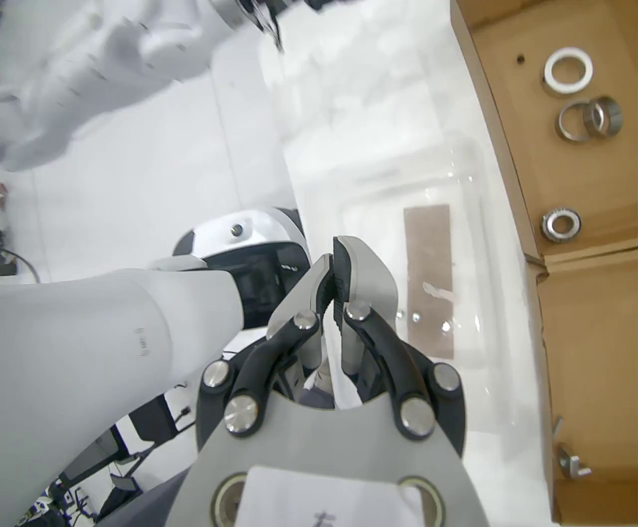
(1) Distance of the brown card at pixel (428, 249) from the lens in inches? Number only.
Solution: 12.9
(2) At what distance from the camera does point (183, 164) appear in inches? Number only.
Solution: 52.1
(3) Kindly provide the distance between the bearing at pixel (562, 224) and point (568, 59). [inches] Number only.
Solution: 7.3
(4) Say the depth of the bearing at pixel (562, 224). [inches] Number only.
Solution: 10.4
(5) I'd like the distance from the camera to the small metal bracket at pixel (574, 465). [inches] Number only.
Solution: 10.5
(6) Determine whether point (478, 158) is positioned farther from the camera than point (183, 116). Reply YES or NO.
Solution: NO
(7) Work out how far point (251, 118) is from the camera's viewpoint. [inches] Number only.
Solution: 45.9
